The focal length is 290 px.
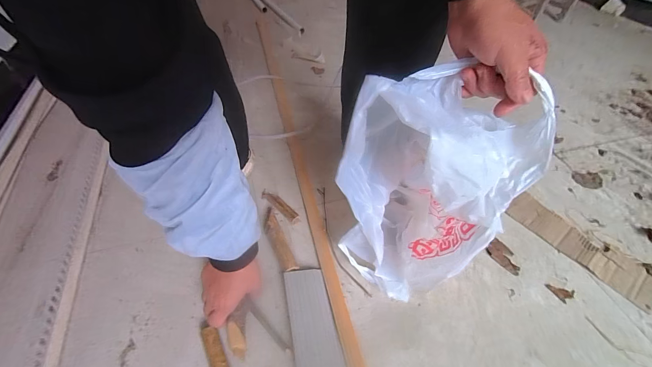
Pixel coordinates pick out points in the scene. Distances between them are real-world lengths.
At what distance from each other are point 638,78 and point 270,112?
1.419m

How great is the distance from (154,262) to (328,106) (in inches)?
24.38

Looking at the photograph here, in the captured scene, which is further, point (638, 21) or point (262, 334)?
point (638, 21)

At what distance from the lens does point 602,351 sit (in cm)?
49.0

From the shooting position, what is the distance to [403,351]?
0.471 metres

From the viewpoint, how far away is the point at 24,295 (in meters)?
0.487

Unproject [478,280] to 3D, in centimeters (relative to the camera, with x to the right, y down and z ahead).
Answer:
(29.1, 18.4, 55.7)

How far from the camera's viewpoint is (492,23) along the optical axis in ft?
0.896

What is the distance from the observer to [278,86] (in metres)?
0.940

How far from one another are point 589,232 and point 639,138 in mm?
461

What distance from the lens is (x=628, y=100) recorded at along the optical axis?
0.990 meters

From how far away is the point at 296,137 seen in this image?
2.595ft

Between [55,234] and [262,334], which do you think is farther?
[55,234]

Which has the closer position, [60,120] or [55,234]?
[55,234]

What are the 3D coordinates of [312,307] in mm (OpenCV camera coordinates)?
(-23, 208, 488)

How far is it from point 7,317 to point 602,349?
3.206 ft

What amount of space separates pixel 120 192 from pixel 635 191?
1219mm

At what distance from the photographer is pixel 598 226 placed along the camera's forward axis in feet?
2.121

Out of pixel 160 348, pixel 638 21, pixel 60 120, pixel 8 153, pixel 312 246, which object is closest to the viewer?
pixel 160 348

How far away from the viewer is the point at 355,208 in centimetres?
43.0

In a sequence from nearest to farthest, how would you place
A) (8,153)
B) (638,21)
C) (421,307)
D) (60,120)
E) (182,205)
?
1. (182,205)
2. (421,307)
3. (8,153)
4. (60,120)
5. (638,21)

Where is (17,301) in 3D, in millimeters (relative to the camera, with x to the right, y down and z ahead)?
(-509, 195, 481)

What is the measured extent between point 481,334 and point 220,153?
510 mm
